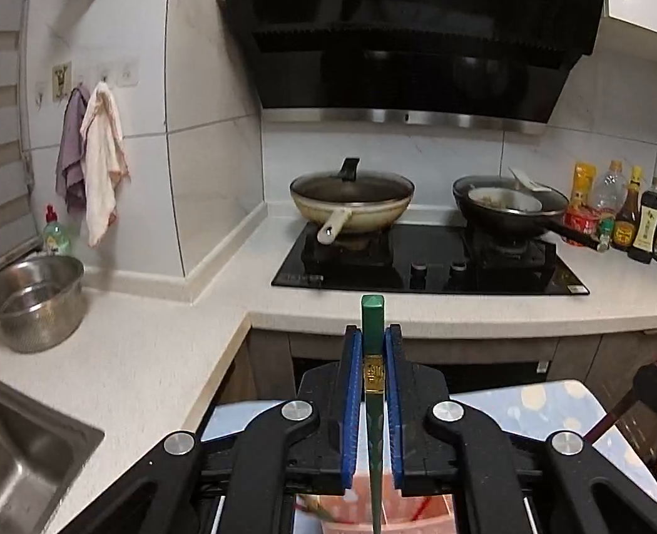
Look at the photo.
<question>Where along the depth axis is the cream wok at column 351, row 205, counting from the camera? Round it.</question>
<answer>86 cm</answer>
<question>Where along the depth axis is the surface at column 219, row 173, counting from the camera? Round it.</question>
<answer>93 cm</answer>
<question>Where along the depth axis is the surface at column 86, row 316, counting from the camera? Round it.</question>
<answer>73 cm</answer>
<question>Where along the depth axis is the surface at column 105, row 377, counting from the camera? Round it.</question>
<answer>57 cm</answer>
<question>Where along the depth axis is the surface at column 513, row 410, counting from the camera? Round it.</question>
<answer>57 cm</answer>
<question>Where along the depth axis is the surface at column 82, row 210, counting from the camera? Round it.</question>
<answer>73 cm</answer>
